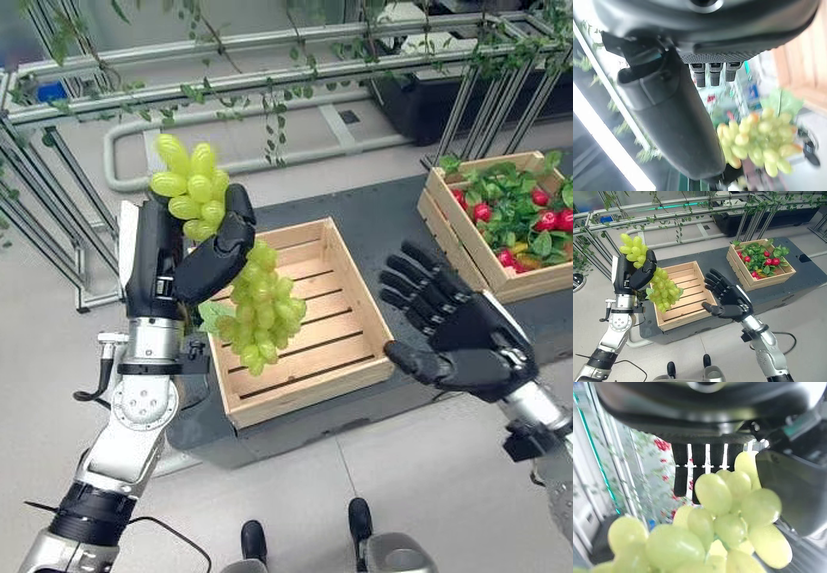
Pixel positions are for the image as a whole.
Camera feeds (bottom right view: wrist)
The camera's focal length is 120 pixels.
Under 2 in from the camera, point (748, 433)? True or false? False.
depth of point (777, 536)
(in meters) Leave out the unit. 0.075
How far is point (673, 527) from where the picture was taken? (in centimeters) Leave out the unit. 6.5
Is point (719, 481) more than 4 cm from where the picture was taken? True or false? True.
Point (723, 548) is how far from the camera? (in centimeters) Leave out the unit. 7.9
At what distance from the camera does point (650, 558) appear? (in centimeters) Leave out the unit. 5.9
